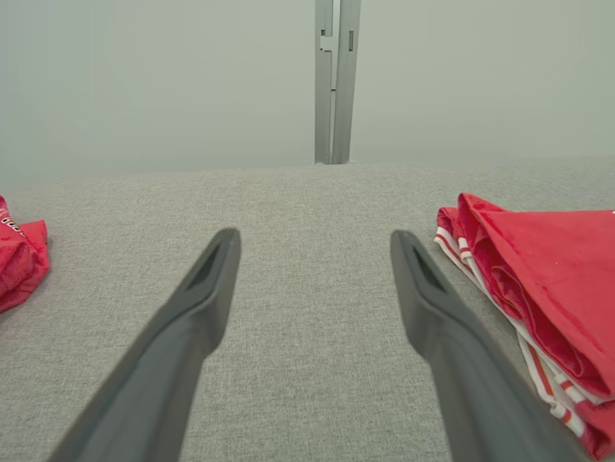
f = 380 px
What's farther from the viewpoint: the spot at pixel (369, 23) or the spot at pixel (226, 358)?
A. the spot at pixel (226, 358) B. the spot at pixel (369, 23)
B. the spot at pixel (369, 23)
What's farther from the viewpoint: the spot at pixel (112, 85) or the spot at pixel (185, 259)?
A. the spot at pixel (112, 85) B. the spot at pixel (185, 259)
A. the spot at pixel (112, 85)
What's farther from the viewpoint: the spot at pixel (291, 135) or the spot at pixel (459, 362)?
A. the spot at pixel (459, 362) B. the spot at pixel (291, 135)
B. the spot at pixel (291, 135)
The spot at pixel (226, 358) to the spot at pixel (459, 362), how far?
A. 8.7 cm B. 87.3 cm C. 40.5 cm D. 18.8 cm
D. 18.8 cm
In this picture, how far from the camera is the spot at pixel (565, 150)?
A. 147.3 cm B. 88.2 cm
B. 88.2 cm
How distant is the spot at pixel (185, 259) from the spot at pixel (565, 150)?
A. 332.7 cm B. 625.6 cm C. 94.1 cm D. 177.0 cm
C. 94.1 cm
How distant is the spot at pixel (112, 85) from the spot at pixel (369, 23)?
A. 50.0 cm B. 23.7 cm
A. 50.0 cm
